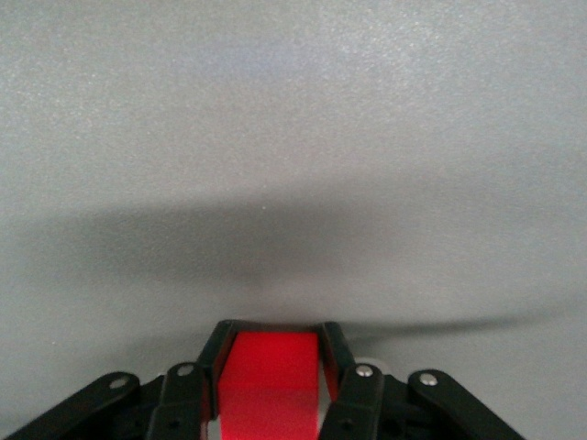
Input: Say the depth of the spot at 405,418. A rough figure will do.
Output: 10 centimeters
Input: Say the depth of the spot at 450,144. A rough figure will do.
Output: 14 centimeters
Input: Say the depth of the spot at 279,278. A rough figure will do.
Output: 15 centimeters
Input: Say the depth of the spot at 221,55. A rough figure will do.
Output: 13 centimeters
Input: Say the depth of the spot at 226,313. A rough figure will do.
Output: 15 centimeters
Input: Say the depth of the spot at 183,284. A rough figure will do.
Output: 15 centimeters
